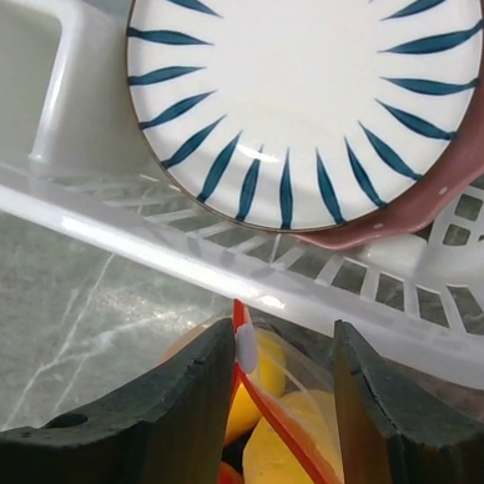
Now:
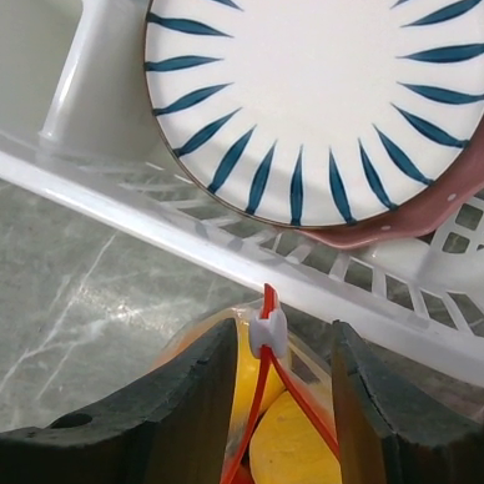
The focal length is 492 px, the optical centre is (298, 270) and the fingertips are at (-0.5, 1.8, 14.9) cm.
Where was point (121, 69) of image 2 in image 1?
[105, 85]
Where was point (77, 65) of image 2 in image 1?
[61, 85]
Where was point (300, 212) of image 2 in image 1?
[290, 216]
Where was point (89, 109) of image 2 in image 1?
[76, 127]
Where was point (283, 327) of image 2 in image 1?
[253, 342]
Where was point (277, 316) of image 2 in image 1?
[245, 331]
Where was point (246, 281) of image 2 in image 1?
[232, 293]
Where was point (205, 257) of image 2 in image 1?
[193, 272]
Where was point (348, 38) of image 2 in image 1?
[328, 35]
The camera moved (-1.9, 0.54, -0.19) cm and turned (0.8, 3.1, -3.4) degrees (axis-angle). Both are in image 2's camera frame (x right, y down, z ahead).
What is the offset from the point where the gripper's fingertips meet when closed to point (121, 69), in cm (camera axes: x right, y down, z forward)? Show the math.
Match in image 1: (105, 85)
Lens distortion: small
With the camera's turn undone = (105, 85) rotated by (-0.8, -3.1, 3.4) degrees = (86, 77)
Disparity in x = 86 - 121 = -35 px
Pixels from centre = 86 - 298 = -212 px
Depth = (focal length × move right - pixels from centre × move ahead) / disparity = (492 × (-1.9) - (-212) × (-0.19)) / (-35) = (-934.8 - 40.28) / (-35) = -975.08 / (-35) = 27.9 cm
Right of the camera = (x - centre x) × depth / focal length = (121 - 298) × 27.9 / 492 = -10.0 cm
Down from the camera = (y - centre y) × depth / focal length = (69 - 270) × 27.9 / 492 = -11.4 cm
From the fingertips = (right, down, depth) - fingertips = (-10.0, -11.4, 27.9) - (-0.5, 1.8, 14.9) = (-9.5, -13.2, 13.0) cm
Would the fingertips close on that exact spot? no
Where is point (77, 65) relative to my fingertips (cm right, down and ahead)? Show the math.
Match in image 1: (61, 85)
Lens distortion: small
With the camera's turn undone = (61, 85) rotated by (-0.8, -3.1, 3.4) degrees = (40, 73)
Disparity in x = 40 - 77 = -37 px
Pixels from centre = 40 - 298 = -258 px
Depth = (focal length × move right - pixels from centre × move ahead) / disparity = (492 × (-1.9) - (-258) × (-0.19)) / (-37) = (-934.8 - 49.02) / (-37) = -983.82 / (-37) = 26.6 cm
Right of the camera ≈ -12.1 cm
Down from the camera ≈ -11.2 cm
From the fingertips = (right, down, depth) - fingertips = (-12.1, -11.2, 26.6) - (-0.5, 1.8, 14.9) = (-11.6, -13.0, 11.7) cm
Would the fingertips close on that exact spot? no
